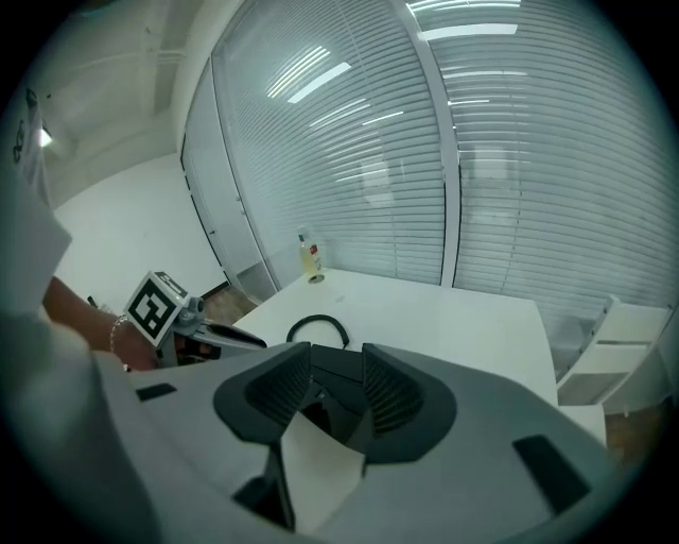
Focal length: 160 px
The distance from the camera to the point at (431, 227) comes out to 411 mm.
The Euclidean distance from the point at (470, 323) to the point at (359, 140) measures 562 mm.
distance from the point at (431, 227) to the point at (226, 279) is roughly 3246 mm
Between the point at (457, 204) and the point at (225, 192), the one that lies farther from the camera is the point at (225, 192).
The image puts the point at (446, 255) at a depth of 382 mm.
